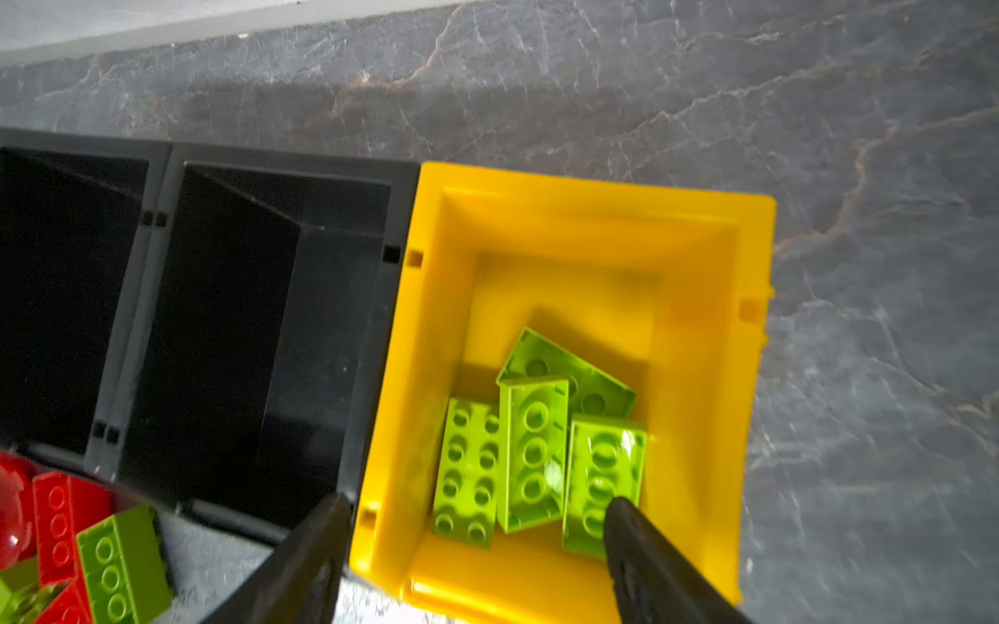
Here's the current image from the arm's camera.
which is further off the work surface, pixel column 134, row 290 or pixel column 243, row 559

pixel column 134, row 290

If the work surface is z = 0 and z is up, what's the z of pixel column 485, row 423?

roughly 0.025 meters

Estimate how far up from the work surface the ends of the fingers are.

roughly 0.103 meters

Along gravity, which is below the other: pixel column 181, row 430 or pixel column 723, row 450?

pixel column 181, row 430

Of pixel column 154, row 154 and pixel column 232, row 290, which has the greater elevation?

pixel column 154, row 154

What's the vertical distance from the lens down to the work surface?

roughly 0.200 meters

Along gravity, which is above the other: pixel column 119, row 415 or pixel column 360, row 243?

pixel column 119, row 415

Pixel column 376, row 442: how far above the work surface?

roughly 0.081 meters

